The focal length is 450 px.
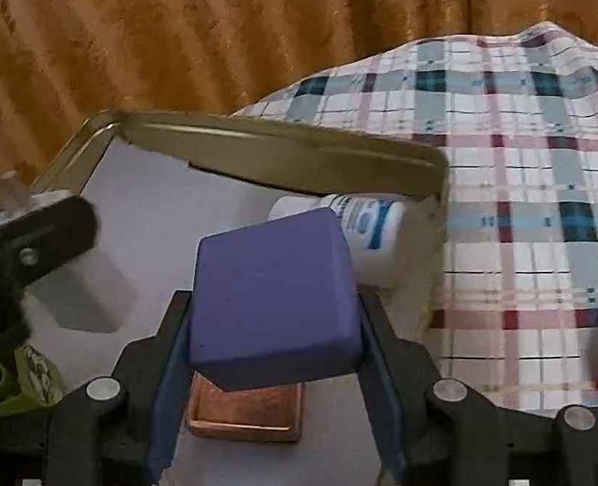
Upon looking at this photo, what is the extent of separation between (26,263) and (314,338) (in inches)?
3.01

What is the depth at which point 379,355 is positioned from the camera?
9.3 cm

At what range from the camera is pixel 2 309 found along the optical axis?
2.62 inches

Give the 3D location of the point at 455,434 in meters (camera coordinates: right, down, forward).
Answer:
(0.027, 0.034, 0.070)

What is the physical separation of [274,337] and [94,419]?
0.136 feet

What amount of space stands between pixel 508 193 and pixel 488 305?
66 millimetres

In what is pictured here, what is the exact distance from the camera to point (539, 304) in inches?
7.18

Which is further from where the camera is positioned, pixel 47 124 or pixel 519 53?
pixel 47 124

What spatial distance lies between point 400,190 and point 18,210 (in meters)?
0.153

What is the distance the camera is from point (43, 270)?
11.0 centimetres

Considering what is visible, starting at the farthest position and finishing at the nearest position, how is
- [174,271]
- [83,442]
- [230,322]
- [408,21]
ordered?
[408,21]
[174,271]
[230,322]
[83,442]

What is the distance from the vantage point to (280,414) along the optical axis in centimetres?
15.4

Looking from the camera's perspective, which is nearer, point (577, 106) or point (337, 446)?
point (337, 446)

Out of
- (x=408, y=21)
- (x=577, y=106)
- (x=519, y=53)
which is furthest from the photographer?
(x=408, y=21)

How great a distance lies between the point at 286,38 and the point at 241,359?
52.9 cm

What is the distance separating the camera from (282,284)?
0.340 feet

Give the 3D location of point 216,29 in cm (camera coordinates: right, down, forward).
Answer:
(-9.4, -24.4, 47.1)

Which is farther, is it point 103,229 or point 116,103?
point 116,103

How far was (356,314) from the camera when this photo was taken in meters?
0.098

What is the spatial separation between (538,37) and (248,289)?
1.001ft

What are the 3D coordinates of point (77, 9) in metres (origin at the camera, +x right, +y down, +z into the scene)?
(-0.290, -0.299, 0.480)

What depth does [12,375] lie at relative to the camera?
0.476 feet

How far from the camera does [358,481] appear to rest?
147mm
